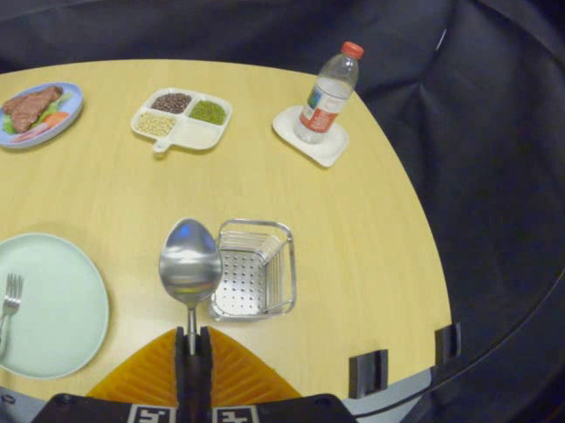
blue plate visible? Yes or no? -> Yes.
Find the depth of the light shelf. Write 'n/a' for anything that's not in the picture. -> n/a
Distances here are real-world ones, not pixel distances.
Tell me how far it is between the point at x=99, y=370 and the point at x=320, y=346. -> I'd say 26.8 cm.
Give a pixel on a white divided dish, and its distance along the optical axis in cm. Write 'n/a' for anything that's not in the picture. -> x=185, y=134, 42.5 cm
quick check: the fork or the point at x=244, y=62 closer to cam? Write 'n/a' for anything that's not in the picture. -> The fork is closer to the camera.
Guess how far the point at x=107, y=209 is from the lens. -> I'd say 32.7 cm.
